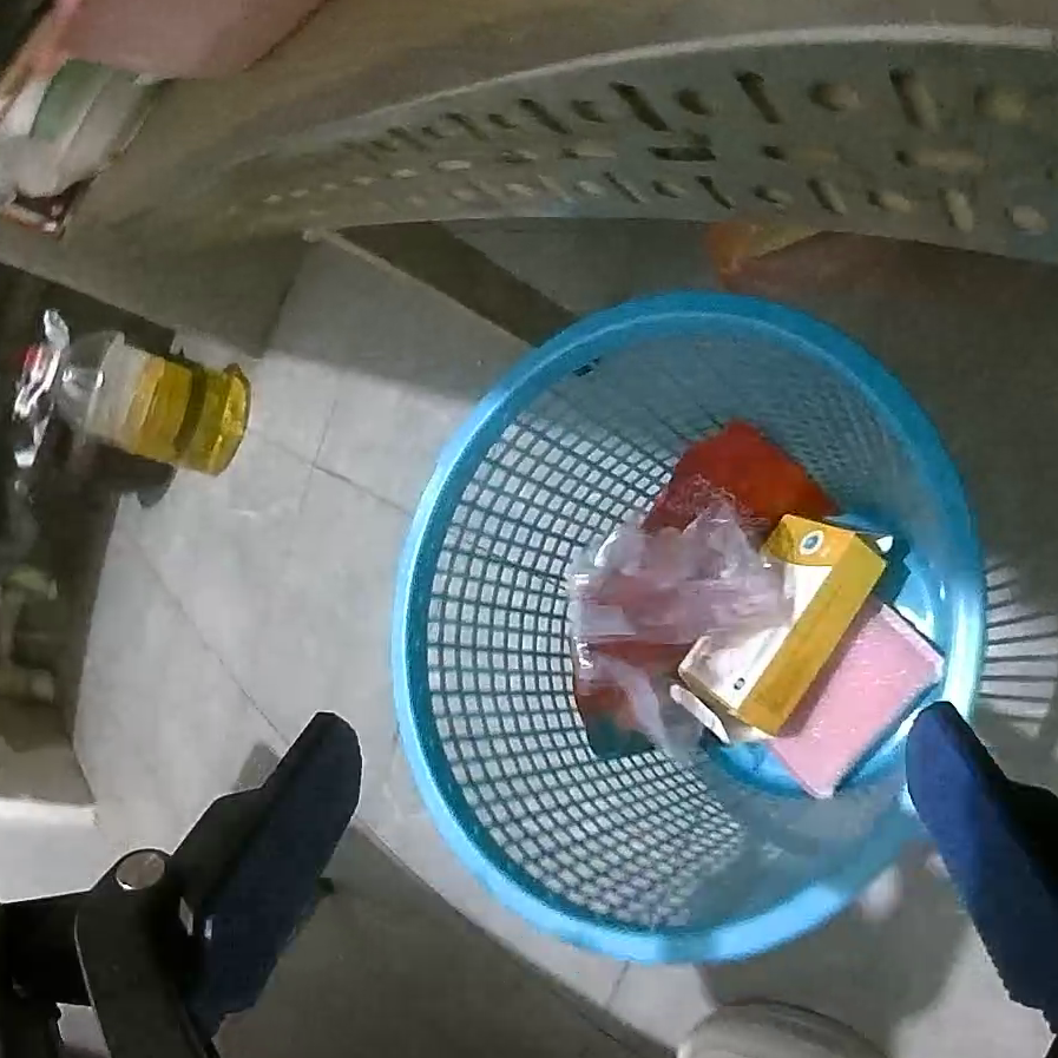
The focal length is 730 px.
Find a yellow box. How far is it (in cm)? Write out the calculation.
Pixel: (756, 679)
Endpoints: (723, 710), (842, 529)
Size in the image = sqrt((842 - 723)^2 + (710 - 529)^2) = 217 px
Actual size ≈ 10.7 cm
Distance = focal length * actual size / size in the image = 730 * 10.7 / 217 = 36.0 cm
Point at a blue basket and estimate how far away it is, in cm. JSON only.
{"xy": [651, 860], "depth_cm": 30.2}
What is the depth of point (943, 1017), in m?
0.311
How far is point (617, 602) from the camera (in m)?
0.344
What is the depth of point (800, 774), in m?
0.360
